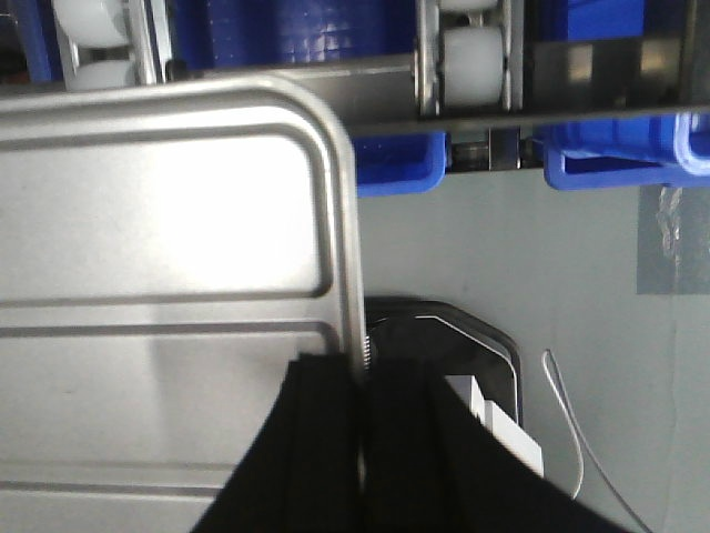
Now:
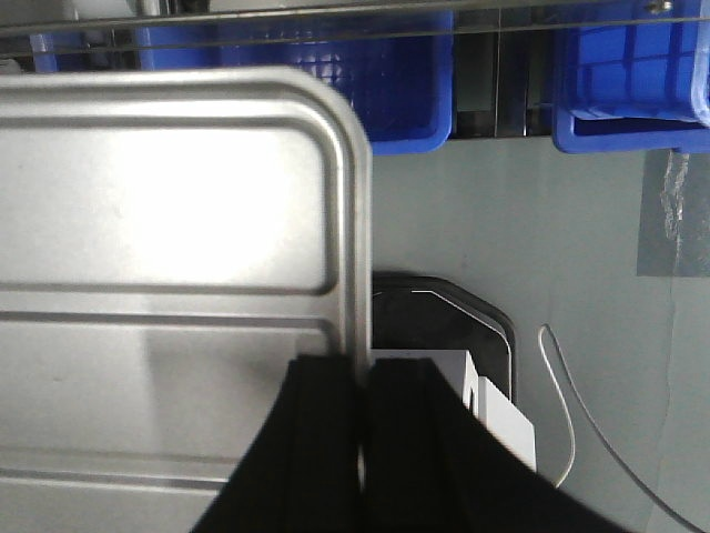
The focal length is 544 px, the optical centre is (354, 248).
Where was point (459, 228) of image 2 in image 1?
[460, 253]
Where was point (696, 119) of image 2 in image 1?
[679, 166]
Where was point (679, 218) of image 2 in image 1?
[676, 237]
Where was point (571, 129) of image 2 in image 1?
[562, 168]
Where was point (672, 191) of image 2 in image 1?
[668, 211]
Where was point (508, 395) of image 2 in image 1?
[515, 420]
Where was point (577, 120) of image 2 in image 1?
[568, 159]
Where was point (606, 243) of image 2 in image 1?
[605, 264]
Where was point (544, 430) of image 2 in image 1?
[553, 454]
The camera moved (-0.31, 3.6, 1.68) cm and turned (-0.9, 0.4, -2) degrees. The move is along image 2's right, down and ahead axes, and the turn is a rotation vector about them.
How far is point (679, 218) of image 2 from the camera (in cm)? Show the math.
In image 1: (676, 237)
Lens distortion: small
Without the rotation = (676, 237) rotated by (0.9, -0.4, 2) degrees = (671, 240)
Shift in y = 240 - 218 = 22 px
Pixels from centre = 240 - 248 = -8 px
Depth = (focal length × move down - pixels from centre × move ahead) / shift = (544 × 3.6 - (-8) × 1.68) / 22 = (1958.4 - (-13.44)) / 22 = 1971.84 / 22 = 89.6 cm
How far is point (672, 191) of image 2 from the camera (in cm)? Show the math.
In image 1: (668, 211)
Lens distortion: small
Without the rotation = (668, 211) rotated by (0.9, -0.4, 2) degrees = (665, 213)
Shift in y = 213 - 191 = 22 px
Pixels from centre = 213 - 248 = -35 px
Depth = (focal length × move down - pixels from centre × move ahead) / shift = (544 × 3.6 - (-35) × 1.68) / 22 = (1958.4 - (-58.8)) / 22 = 2017.2 / 22 = 91.7 cm
